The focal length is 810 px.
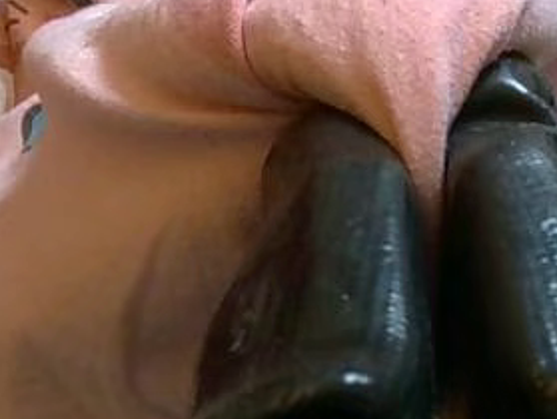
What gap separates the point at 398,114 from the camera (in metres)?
0.07

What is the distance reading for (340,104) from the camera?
2.99 inches

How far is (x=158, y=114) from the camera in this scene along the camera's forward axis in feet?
0.35

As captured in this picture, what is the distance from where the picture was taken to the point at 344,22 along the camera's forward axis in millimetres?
77

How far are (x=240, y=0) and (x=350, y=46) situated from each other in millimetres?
18

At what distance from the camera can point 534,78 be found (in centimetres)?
7.7

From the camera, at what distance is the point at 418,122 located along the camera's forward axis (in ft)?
0.23

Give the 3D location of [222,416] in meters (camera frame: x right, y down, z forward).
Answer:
(-0.005, 0.019, 0.073)

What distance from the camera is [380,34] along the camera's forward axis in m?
0.07

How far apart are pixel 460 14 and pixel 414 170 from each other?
0.058ft

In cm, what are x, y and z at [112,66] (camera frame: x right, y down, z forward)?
(-2.2, -1.9, 11.1)

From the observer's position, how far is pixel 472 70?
73mm

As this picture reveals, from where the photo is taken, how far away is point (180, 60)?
0.10 metres

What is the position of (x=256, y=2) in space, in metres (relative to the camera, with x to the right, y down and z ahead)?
(-0.002, -0.022, 0.086)
